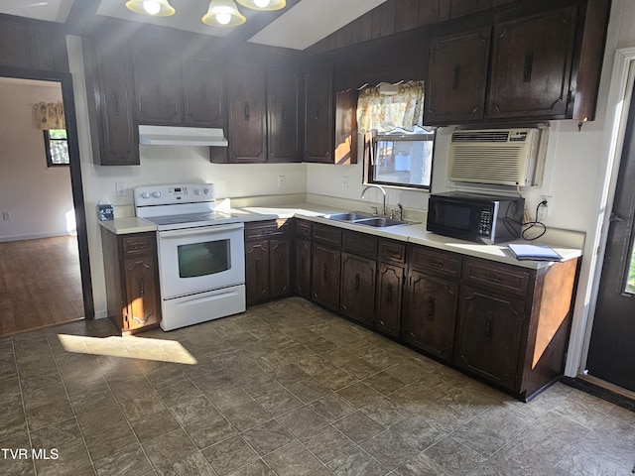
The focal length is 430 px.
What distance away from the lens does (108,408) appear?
97.3 inches

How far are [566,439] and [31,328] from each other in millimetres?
3851

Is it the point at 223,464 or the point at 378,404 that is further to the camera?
the point at 378,404

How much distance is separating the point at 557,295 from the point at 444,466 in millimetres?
1251

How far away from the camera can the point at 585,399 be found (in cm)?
264

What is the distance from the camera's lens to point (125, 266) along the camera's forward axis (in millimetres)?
3285

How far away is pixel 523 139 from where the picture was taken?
276 centimetres

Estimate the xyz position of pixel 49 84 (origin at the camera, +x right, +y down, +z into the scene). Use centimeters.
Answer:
(-402, -230, 643)

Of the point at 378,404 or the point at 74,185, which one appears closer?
the point at 378,404

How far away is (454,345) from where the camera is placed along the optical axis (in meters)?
2.89

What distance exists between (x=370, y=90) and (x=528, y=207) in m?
1.76

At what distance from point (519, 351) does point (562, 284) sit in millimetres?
496

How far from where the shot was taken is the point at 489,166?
2.96 metres

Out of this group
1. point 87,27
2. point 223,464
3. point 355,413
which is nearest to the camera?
point 223,464

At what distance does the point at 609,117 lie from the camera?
249 centimetres

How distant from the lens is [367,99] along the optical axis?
392 cm

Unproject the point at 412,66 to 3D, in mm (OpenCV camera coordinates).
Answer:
(750, -1355, 3396)

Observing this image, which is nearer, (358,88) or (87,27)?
(87,27)

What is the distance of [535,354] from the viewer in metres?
2.56

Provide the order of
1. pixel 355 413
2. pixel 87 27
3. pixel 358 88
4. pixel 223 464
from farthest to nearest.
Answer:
pixel 358 88
pixel 87 27
pixel 355 413
pixel 223 464

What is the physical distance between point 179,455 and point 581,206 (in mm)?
2706

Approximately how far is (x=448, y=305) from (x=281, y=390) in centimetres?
123

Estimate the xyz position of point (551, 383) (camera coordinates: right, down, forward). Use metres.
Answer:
(1.52, 0.94, 2.78)
